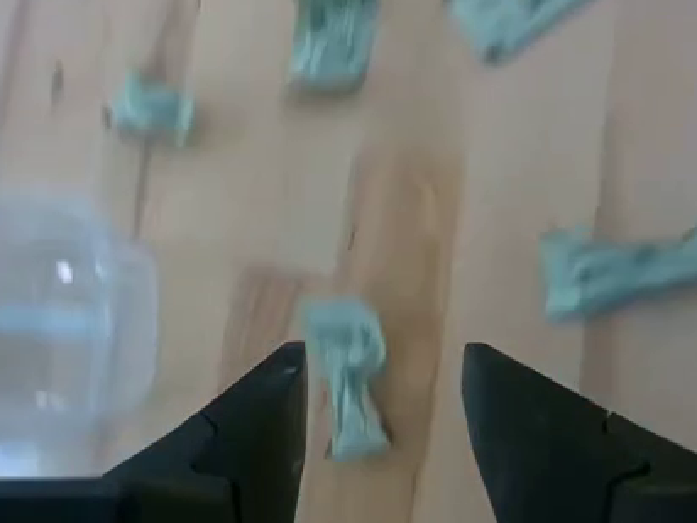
depth from camera for the spot at pixel (337, 454)
Give it in mm.
Around 193 millimeters.

What distance is the spot at pixel (271, 21) from the camera at in mm?
Around 233 millimeters.

Please tell me the depth of the spot at pixel (393, 364) as seen from the camera. Give it in mm.
Around 191 millimeters.

How far from the camera would you say the spot at pixel (562, 176) is in mm?
Around 180 millimeters.

